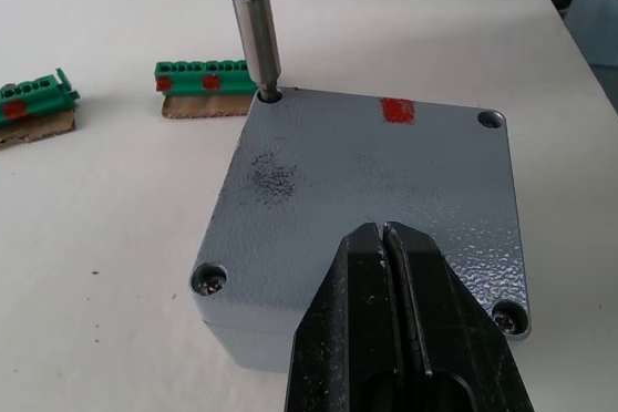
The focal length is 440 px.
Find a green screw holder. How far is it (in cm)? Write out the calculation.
Pixel: (42, 96)
Opposite edges: (22, 84), (32, 116)
Span in the image = √((32 - 22)² + (116 - 84)²) = 34 px
Real span ≈ 1.4 cm
Depth = focal length × real span / span in the image = 440 × 1.4 / 34 = 18.1 cm
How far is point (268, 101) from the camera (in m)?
0.13
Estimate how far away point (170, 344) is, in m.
0.14
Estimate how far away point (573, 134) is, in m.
0.20
